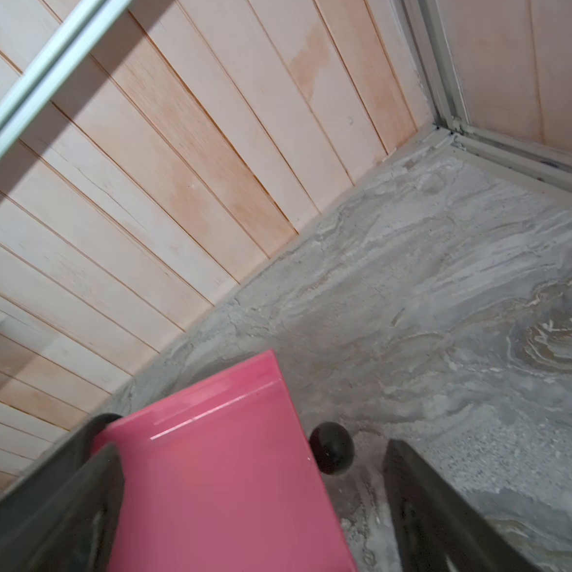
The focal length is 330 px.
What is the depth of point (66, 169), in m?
0.463
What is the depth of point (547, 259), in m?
0.296
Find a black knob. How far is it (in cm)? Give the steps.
Pixel: (329, 441)
Edge pixels: (313, 454), (352, 439)
Size in the image = sqrt((352 - 313)**2 + (454 - 439)**2) = 42 px
Real size ~ 2.8 cm
Distance = focal length * real size / size in the image = 330 * 2.8 / 42 = 22.0 cm
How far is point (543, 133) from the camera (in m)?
0.394
